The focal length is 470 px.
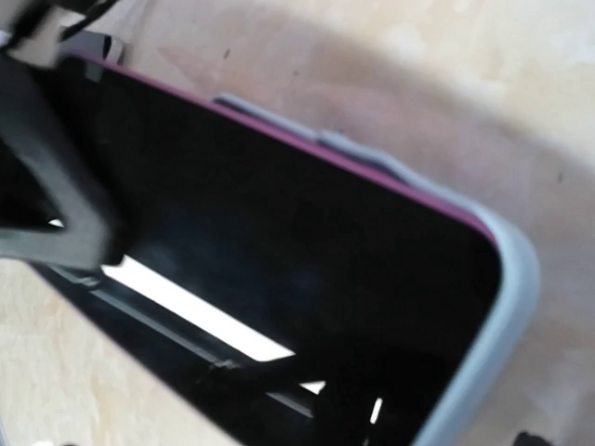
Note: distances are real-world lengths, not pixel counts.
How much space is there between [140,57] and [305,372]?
0.754 ft

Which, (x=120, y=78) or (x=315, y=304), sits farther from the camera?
(x=120, y=78)

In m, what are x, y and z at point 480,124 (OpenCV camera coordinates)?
(0.053, -0.028, 0.128)

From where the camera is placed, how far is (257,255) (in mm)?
103

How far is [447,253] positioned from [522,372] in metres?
0.05

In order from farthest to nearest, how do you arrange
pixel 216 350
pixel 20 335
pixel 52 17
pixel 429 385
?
pixel 20 335, pixel 52 17, pixel 216 350, pixel 429 385

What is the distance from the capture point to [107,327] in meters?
0.13

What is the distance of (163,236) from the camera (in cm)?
11.6

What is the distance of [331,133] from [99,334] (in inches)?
6.43

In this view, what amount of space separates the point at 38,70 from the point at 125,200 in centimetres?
6.5

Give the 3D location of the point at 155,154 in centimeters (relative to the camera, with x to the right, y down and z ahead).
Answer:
(-3.5, -1.7, 11.7)

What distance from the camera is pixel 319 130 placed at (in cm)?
16.5

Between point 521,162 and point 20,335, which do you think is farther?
point 20,335

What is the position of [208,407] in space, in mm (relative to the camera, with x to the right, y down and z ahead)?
(-20, 44, 109)

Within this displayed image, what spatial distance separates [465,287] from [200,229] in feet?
0.20

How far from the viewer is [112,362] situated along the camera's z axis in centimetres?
22.3

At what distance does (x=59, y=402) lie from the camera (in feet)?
0.83

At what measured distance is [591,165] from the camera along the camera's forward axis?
0.11m

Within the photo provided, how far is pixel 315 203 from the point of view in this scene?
9.7 centimetres

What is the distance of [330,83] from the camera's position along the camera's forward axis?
166 millimetres

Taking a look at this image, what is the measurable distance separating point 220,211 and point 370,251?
0.120ft

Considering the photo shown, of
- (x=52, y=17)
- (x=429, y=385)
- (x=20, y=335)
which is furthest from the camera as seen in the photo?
(x=20, y=335)

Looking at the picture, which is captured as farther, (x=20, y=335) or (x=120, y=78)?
(x=20, y=335)
